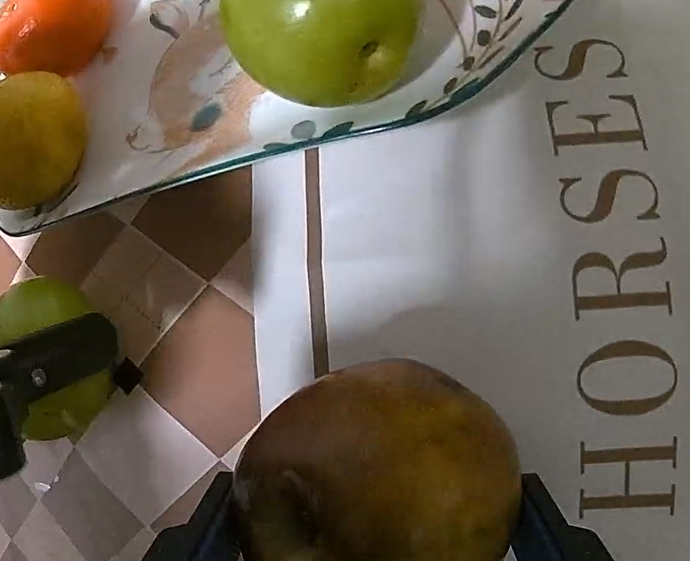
**Which is the far one, the spot at (572, 227) or the spot at (21, 304)? Answer in a sentence.**
Of the spot at (572, 227) and the spot at (21, 304), the one farther from the camera is the spot at (21, 304).

**Depth check: is the spot at (358, 547) in front of the spot at (595, 147) from the camera's point of view?**
Yes

**How much distance separates the camera from the spot at (556, 452)? In cm, please. Answer in a sentence.**
From the viewpoint of this photo, the spot at (556, 452) is 11.9cm away.

**Give the depth of the spot at (561, 88) relative to the camera. In cm, please. Answer in a sentence.**
Judging by eye, the spot at (561, 88) is 13.0cm from the camera.

**What's the depth to the spot at (594, 96)? In cm, please. Answer in a sentence.**
The range from the camera to the spot at (594, 96) is 12.6cm.

**how far is it the spot at (561, 88) to the spot at (556, 452)
In cm, please. Answer in a sentence.**
The distance from the spot at (561, 88) to the spot at (556, 452) is 10.6cm.

